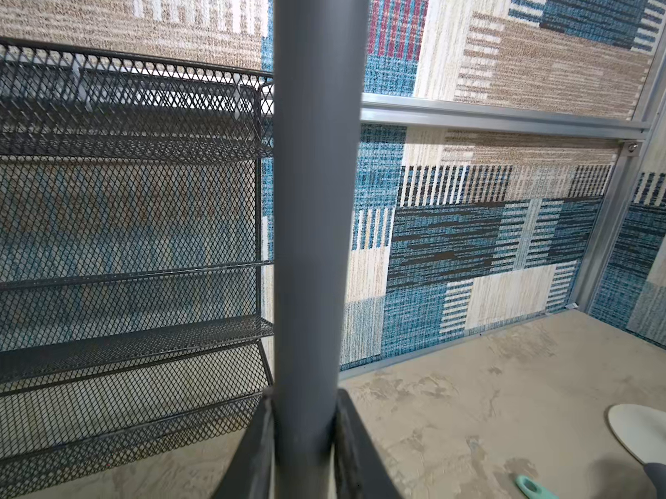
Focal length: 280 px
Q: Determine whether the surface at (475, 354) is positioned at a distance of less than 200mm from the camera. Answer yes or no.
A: no
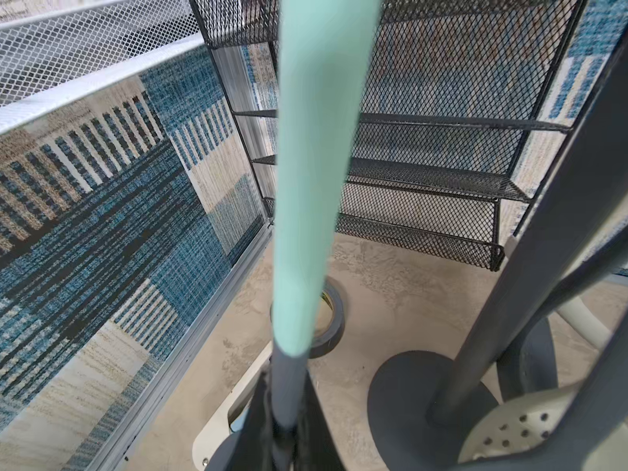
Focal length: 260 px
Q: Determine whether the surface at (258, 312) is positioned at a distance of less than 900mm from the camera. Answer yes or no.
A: yes
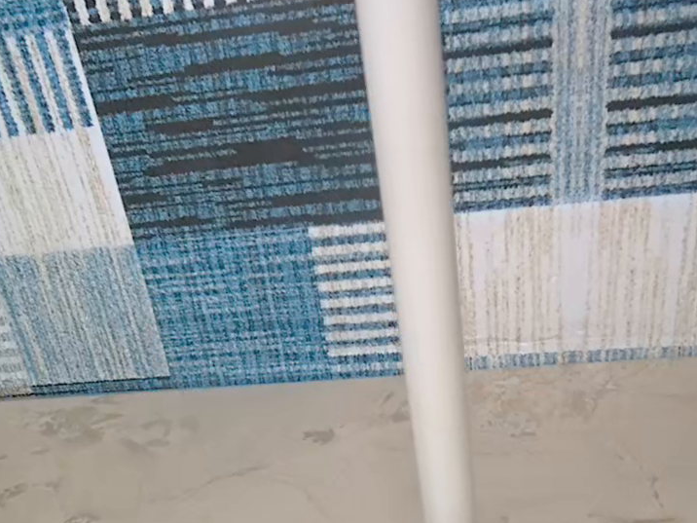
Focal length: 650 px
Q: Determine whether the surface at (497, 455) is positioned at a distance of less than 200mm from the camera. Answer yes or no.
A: no
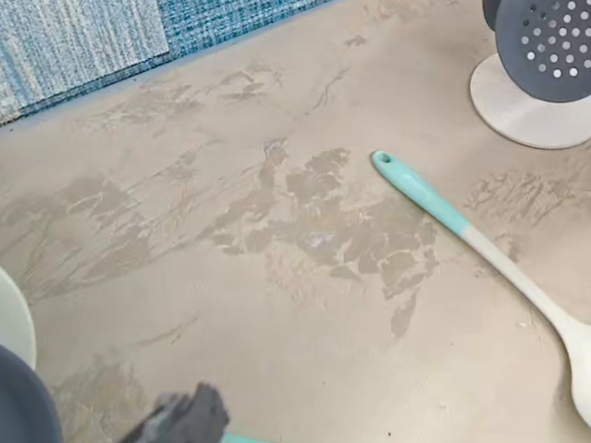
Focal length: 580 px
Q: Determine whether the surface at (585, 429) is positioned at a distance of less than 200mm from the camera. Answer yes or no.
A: no
